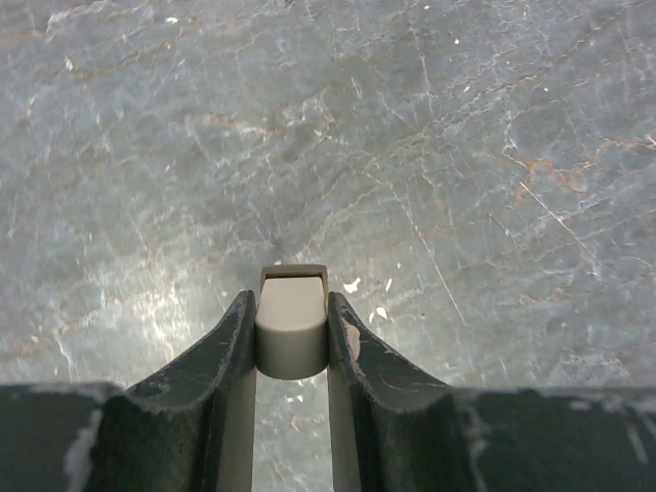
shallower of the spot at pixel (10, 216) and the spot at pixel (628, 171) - the spot at pixel (10, 216)
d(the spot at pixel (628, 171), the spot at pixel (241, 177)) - 24.2 cm
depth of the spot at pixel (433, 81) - 26.1 cm
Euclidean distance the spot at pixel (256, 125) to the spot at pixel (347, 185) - 6.2 cm
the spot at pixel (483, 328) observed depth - 28.5 cm
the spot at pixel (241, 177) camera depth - 24.8 cm
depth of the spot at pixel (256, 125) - 24.6 cm
